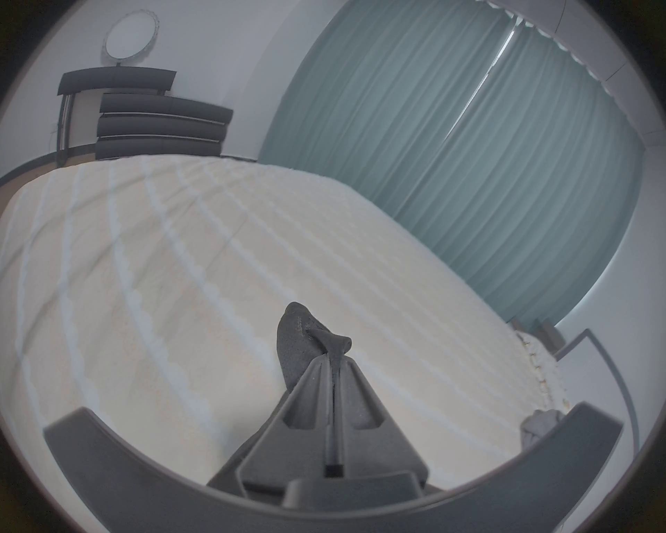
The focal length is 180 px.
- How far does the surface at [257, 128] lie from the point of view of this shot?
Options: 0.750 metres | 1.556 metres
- 1.556 metres
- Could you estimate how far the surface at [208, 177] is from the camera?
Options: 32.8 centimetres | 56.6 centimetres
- 32.8 centimetres
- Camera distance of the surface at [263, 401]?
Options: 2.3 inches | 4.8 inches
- 4.8 inches
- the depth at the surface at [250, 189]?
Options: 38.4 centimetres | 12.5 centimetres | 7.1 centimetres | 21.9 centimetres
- 38.4 centimetres
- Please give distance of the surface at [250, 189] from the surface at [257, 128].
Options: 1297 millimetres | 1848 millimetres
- 1848 millimetres
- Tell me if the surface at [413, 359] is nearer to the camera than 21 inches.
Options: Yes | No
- Yes
